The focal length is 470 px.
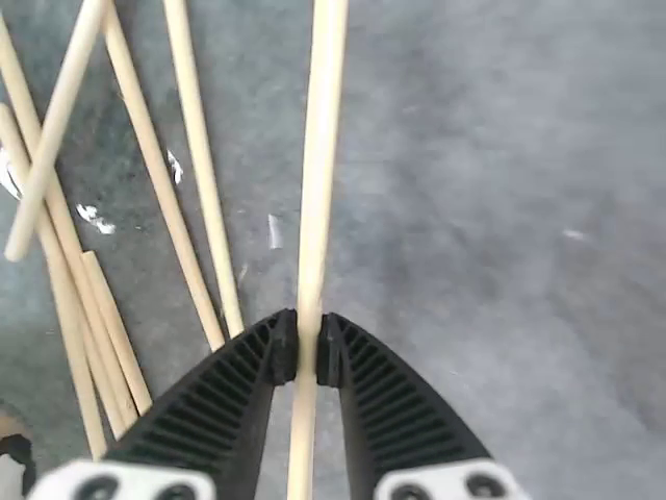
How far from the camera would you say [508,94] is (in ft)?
0.493

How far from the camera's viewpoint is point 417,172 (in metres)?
0.158

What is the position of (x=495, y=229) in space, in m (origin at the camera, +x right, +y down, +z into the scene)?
(0.053, -0.007, 0.164)

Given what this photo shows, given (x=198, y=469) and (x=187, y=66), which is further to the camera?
(x=187, y=66)

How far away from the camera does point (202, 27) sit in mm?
144

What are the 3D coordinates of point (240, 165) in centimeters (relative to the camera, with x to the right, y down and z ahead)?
(-3.4, -2.9, 15.7)

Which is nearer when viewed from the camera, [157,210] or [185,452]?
[185,452]

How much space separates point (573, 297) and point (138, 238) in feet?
0.513

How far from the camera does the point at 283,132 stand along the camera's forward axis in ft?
0.505

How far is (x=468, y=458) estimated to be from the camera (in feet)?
0.270

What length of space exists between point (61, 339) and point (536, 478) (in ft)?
0.637

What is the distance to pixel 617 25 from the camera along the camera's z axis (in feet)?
0.472

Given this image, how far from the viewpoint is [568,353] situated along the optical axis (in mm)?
177

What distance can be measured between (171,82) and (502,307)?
0.448ft

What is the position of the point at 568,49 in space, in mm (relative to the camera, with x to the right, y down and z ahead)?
(70, -62, 146)

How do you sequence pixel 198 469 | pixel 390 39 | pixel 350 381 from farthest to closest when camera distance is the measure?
pixel 390 39 → pixel 350 381 → pixel 198 469

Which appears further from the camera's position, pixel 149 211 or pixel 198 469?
pixel 149 211

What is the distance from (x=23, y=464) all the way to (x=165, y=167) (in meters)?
0.138

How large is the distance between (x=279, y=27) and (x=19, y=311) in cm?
13.8

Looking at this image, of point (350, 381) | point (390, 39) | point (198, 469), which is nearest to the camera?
point (198, 469)

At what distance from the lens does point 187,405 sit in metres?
0.092

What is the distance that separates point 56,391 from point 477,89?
19.0 centimetres

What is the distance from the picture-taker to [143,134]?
15.1cm
